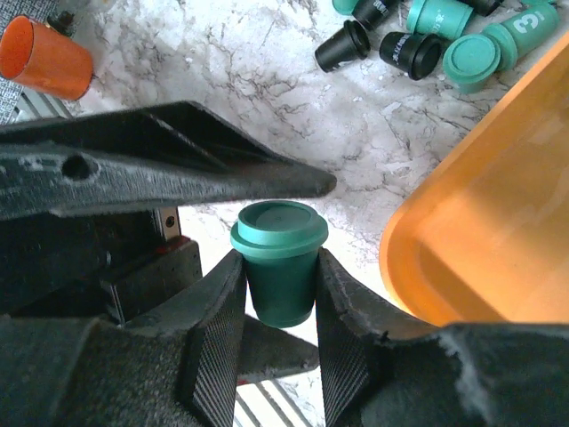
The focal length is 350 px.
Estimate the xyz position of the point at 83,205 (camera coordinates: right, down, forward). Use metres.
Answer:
(-0.062, -0.003, 0.105)

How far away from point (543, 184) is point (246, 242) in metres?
0.239

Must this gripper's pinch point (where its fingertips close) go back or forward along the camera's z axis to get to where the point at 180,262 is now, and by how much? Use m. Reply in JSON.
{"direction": "forward", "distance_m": 0.030}

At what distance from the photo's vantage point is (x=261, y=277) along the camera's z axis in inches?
5.07

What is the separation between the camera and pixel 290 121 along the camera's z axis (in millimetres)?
352

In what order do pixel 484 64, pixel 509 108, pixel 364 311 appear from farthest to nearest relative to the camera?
pixel 484 64, pixel 509 108, pixel 364 311

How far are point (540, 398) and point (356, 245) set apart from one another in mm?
286

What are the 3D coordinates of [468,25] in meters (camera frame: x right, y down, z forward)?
(0.149, -0.155, 0.282)

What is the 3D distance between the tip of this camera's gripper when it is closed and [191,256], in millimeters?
58

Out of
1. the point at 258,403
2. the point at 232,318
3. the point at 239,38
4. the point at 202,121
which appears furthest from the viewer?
the point at 239,38

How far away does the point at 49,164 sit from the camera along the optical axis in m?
0.098

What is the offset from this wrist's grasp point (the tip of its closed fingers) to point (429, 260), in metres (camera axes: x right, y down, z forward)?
(0.121, 0.018, 0.130)

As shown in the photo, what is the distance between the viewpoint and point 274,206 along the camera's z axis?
14.1cm

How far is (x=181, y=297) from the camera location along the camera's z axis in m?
0.091

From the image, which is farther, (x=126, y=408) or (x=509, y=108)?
(x=509, y=108)

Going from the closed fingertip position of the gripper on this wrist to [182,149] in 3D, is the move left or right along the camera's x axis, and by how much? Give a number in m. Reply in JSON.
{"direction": "left", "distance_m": 0.033}

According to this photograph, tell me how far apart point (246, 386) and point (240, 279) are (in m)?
0.275

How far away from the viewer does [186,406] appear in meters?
0.066

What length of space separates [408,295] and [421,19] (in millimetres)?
215

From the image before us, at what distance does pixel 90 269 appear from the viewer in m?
0.141

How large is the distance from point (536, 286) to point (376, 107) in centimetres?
19.0

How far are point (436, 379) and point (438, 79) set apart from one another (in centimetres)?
30.3

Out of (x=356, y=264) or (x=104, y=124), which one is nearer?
(x=104, y=124)

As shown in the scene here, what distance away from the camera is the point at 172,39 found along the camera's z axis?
437 millimetres

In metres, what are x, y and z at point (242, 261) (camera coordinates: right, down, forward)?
(-0.016, 0.017, 0.131)

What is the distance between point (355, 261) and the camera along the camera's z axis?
31.2cm

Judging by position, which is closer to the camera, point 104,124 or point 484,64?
point 104,124
